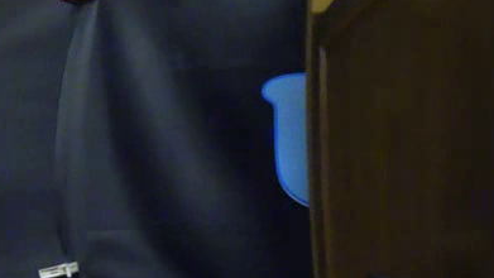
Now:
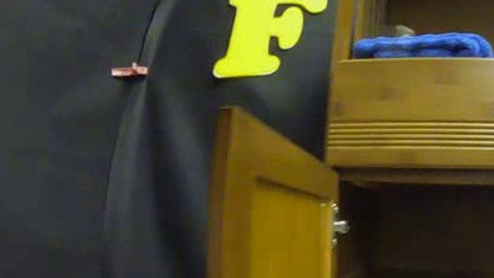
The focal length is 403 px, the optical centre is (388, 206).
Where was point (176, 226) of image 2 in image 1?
[135, 152]
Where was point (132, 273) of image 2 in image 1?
[90, 210]
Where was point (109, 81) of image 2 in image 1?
[56, 5]
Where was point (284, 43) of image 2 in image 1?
out of view
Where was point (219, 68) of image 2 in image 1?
out of view
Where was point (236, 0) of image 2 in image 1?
out of view
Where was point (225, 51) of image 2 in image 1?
out of view
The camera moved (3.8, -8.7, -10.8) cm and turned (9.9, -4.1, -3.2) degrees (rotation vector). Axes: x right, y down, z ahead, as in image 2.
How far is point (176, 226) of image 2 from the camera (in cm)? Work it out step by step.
Same point in image 1: (135, 152)
Lens distortion: too large to triangulate
Estimated depth ≈ 91.8 cm
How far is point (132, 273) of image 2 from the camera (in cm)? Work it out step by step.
Same point in image 1: (90, 210)
Lens distortion: too large to triangulate
Estimated depth ≈ 88.3 cm
